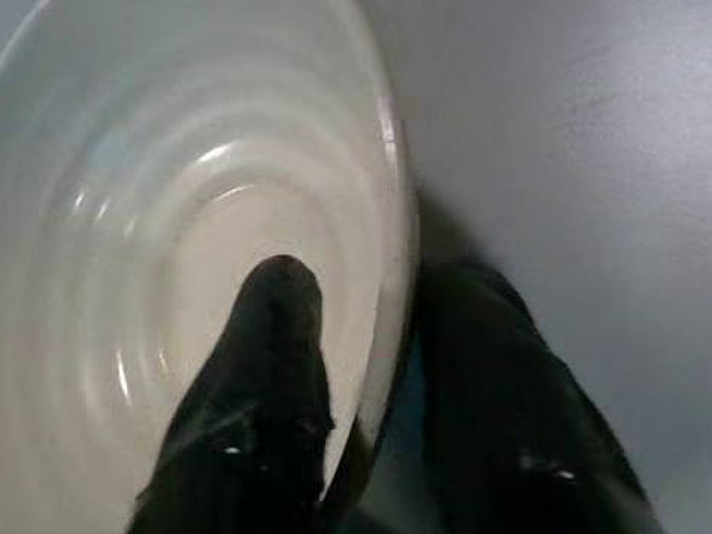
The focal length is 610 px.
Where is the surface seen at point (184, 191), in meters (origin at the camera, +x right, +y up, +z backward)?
(-0.049, 0.021, -0.170)

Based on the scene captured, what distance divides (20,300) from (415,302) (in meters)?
0.139

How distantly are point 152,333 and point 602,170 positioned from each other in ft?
0.399

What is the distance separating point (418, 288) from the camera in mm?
84

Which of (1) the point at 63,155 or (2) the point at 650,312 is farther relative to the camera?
(1) the point at 63,155

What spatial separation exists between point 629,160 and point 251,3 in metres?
0.084

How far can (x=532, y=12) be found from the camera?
12.8cm

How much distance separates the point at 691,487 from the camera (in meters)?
0.098

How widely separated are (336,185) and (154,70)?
63 millimetres

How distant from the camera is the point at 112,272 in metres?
0.174

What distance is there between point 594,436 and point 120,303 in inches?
5.58

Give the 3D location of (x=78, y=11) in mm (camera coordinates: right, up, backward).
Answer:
(-70, 64, -146)

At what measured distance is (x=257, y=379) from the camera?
70mm

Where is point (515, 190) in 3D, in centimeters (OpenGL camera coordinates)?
(3.2, 1.5, -12.3)

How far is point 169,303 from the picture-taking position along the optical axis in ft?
0.548

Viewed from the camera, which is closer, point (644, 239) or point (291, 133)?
point (644, 239)

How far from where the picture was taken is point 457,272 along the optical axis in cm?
9.0

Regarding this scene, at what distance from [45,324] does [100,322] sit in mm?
17

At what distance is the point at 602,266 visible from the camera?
0.111 m

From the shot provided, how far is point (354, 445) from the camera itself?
75 mm
